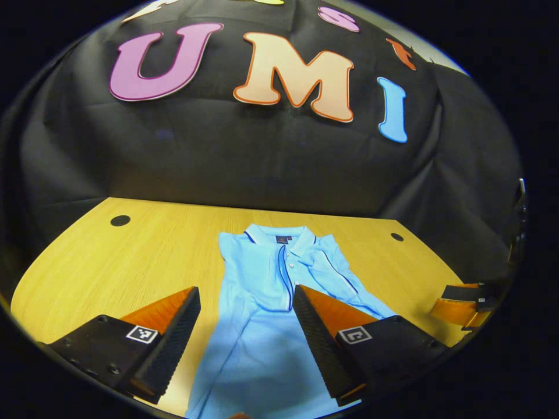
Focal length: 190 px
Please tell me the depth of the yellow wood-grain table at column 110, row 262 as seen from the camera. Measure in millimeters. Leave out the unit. 209
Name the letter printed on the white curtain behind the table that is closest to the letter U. The curtain behind the table is black, not white, and the letter closest to the U is an M.
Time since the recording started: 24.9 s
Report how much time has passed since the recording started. 24.9 seconds have passed since the recording started.
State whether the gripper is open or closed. The gripper is open.
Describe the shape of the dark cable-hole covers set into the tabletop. They are round, though they look oval from this angle.
